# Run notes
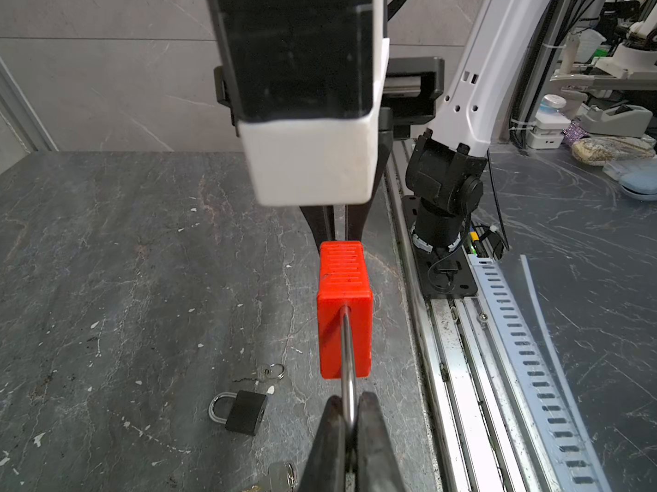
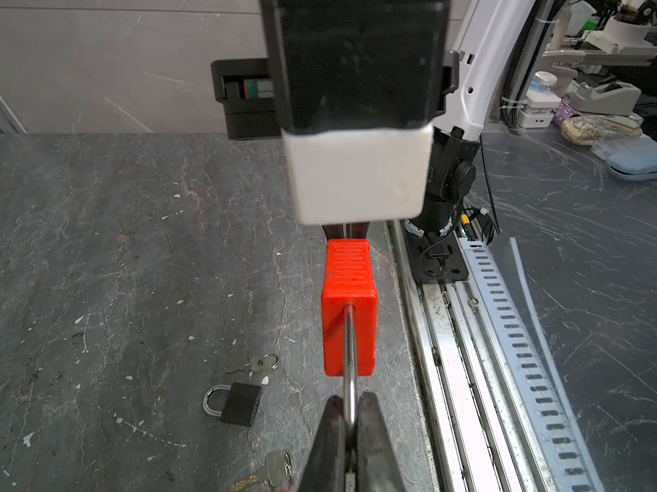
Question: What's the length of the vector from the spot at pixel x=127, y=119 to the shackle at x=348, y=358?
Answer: 77.3 centimeters

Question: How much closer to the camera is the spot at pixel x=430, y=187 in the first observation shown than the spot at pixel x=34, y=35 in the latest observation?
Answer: 22.4 centimeters

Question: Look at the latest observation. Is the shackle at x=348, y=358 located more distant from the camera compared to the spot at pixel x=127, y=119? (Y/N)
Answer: N

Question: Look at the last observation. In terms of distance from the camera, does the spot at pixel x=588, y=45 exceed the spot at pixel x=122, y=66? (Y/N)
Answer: Y

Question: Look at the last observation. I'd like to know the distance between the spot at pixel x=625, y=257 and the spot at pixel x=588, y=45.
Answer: 88.9 centimeters

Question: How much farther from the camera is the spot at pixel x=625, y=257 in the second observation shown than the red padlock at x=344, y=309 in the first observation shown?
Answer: 28.8 centimeters

